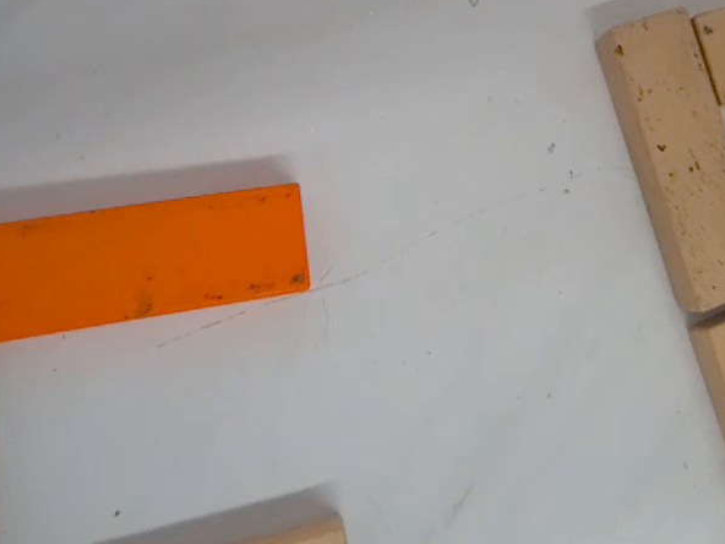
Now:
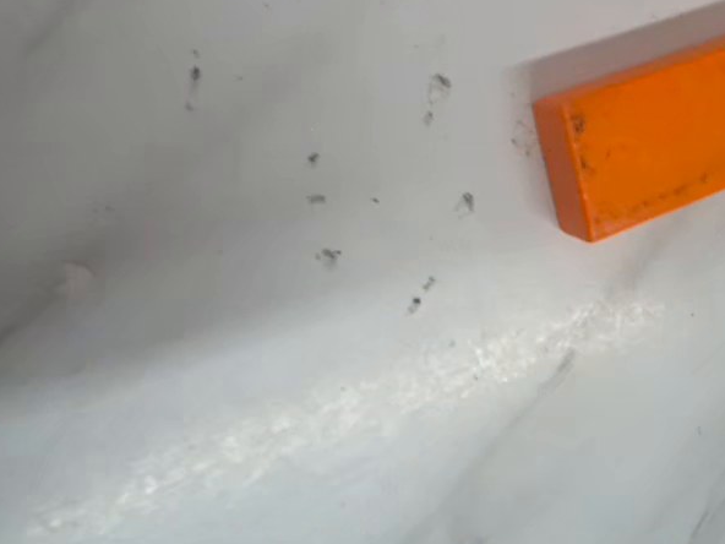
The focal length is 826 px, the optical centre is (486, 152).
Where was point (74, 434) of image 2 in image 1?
out of view
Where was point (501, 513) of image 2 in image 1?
out of view
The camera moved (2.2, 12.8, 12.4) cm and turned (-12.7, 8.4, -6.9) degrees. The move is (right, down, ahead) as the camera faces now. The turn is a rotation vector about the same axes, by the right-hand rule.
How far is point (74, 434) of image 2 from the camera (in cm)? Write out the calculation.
Match in image 1: out of view, so can't triangulate
Depth by eye: about 14.9 cm
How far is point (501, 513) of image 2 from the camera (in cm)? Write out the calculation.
Match in image 1: out of view, so can't triangulate
Depth by eye: about 18.4 cm
